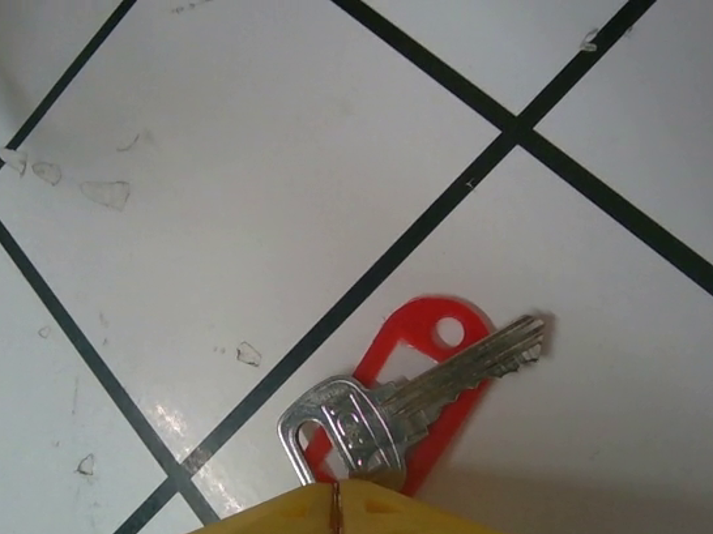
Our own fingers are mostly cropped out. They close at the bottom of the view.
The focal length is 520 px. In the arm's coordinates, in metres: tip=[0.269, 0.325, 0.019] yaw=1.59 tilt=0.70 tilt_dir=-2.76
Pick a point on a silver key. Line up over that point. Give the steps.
Silver key: at (367, 424)
Spot straight below the gripper: (348, 501)
Gap right in the image ≈ 0.005 m
Gap up in the image ≈ 0.015 m
Image right, in the arm's axes = (cos(yaw), sin(yaw)) = (cos(1.59), sin(1.59)) = (-0.019, 1.000)
Image up, in the arm's axes = (-sin(yaw), cos(yaw)) = (-1.000, -0.019)
Move = gap right × image right + gap up × image up = 0.005 × (-0.019, 1.000) + 0.015 × (-1.000, -0.019) = (-0.015, 0.005) m
New position = tip + move = (0.269, 0.325) + (-0.015, 0.005) = (0.254, 0.330) m
Distance to move = √((-0.015)² + 0.005²) = 0.016 m
Already lined up (within 0.02 m)? 0.016 < 0.02, so yes
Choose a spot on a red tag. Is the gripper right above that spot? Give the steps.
Red tag: at (421, 337)
Spot straight below the gripper: (348, 501)
Gap right in the image ≈ 0.016 m
Gap up in the image ≈ 0.032 m
Image right, in the arm's axes = (cos(yaw), sin(yaw)) = (cos(1.59), sin(1.59)) = (-0.019, 1.000)
Image up, in the arm's axes = (-sin(yaw), cos(yaw)) = (-1.000, -0.019)
Move = gap right × image right + gap up × image up = 0.016 × (-0.019, 1.000) + 0.032 × (-1.000, -0.019) = (-0.032, 0.015) m
New position = tip + move = (0.269, 0.325) + (-0.032, 0.015) = (0.237, 0.340) m
Distance to move = √((-0.032)² + 0.015²) = 0.035 m
Lined up (within 0.02 m)? 0.035 ≥ 0.02, so no
